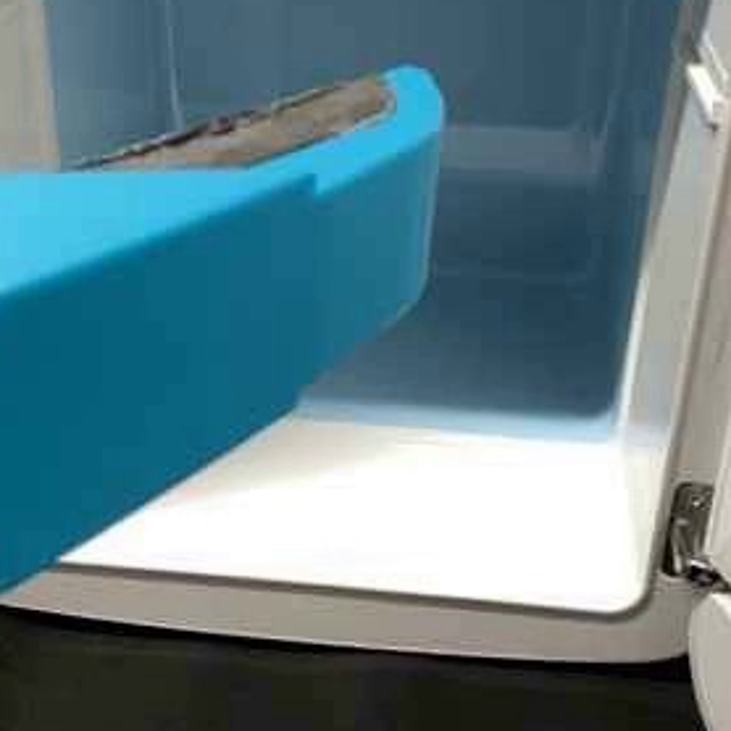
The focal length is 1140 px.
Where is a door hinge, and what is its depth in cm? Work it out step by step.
Position in the image: (692, 500)
Endpoints: (684, 485), (693, 582)
Apparent size = sqrt((693 - 684)^2 + (582 - 485)^2) = 97 px
Physical size ≈ 2.7 cm
Distance from the camera = focal length * physical size / apparent size = 1140 * 2.7 / 97 = 31.7 cm
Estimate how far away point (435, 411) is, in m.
0.440
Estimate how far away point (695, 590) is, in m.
0.330
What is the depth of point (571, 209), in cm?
51.6
